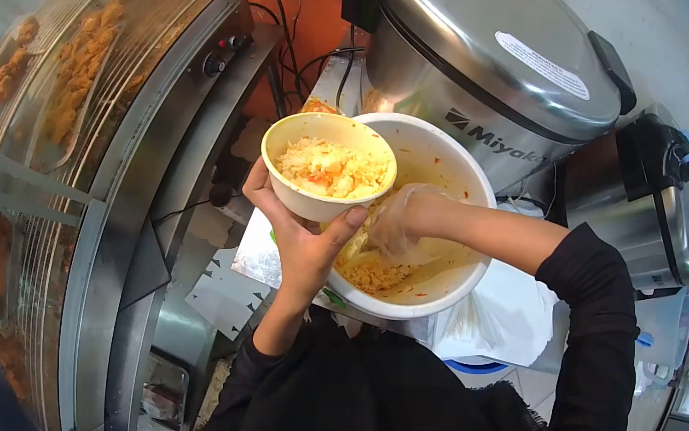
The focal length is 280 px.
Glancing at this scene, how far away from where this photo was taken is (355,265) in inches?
16.48

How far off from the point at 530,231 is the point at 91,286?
2.055 feet

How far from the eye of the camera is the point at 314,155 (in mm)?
199

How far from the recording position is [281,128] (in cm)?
20.2

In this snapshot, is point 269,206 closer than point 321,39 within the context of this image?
Yes

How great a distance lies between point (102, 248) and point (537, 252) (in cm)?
60.4

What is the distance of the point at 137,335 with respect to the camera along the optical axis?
440 millimetres

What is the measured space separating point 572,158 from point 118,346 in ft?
3.646

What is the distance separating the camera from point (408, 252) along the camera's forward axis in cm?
30.7

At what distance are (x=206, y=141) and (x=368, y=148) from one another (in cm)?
45.1

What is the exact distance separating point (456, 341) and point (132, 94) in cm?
76.9

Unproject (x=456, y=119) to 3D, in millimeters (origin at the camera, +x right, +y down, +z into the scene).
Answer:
(125, -107, 286)

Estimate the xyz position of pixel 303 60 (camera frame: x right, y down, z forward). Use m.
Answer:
(-0.113, -0.464, 0.746)

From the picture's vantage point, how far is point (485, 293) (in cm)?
47.6

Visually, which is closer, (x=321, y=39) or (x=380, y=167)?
(x=380, y=167)

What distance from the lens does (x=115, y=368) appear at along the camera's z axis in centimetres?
40.3

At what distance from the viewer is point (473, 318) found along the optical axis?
462mm

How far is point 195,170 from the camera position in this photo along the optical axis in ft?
1.705

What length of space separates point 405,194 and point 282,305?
0.170 m

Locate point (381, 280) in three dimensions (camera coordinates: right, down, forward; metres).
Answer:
(0.056, 0.095, 0.412)
